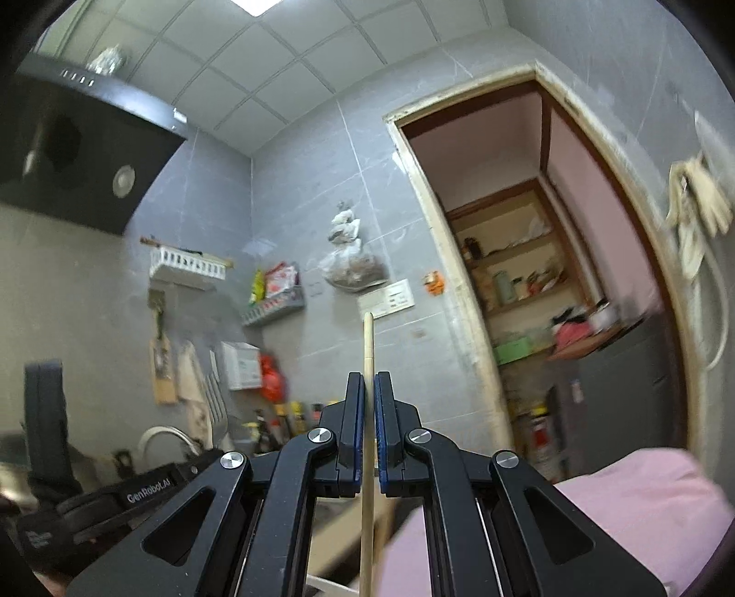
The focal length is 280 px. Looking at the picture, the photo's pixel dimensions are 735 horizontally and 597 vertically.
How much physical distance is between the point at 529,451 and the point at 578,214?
60.65 inches

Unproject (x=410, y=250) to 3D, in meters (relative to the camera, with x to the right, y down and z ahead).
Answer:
(0.142, -0.173, 0.852)

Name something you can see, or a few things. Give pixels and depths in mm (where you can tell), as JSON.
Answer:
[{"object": "doorway", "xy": [528, 275], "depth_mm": 1848}, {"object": "pale wooden chopstick", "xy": [367, 339]}, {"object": "pink-covered table", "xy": [633, 500]}]

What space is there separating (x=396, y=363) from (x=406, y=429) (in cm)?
75.5

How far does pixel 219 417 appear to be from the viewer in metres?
0.73

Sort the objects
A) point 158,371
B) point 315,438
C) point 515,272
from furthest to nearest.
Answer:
point 515,272 > point 158,371 > point 315,438

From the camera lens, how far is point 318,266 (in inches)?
39.78

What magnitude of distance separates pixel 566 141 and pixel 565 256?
890mm

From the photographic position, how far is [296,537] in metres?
0.04

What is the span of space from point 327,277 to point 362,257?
0.420 feet

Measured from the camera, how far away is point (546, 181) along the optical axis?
5.316ft

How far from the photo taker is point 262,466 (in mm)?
66

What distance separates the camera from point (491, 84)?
79.0 cm

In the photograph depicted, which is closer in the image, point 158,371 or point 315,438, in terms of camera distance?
point 315,438

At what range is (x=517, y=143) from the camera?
166.5 cm

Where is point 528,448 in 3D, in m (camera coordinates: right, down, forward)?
(1.039, 0.902, 1.413)

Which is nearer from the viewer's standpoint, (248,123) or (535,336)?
(248,123)

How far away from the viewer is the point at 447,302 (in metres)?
0.78
